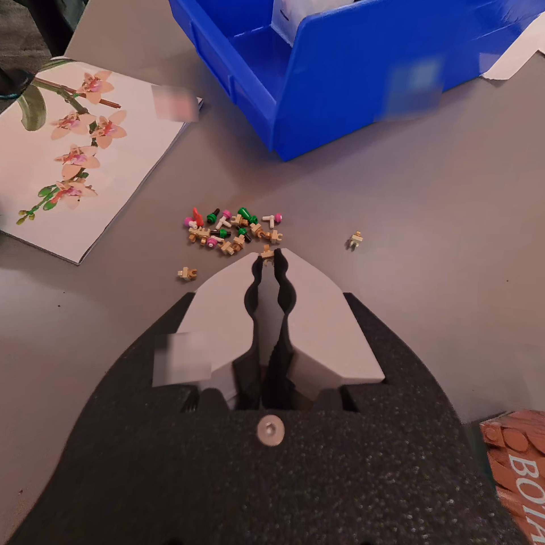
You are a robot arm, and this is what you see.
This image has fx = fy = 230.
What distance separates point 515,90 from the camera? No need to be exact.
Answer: 25 cm
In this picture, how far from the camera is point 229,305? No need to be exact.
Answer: 9 cm
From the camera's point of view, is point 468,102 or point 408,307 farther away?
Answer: Point 468,102
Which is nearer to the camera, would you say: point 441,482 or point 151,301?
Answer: Point 441,482
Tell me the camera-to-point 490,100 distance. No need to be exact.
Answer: 24 cm
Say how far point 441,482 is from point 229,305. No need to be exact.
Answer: 7 cm
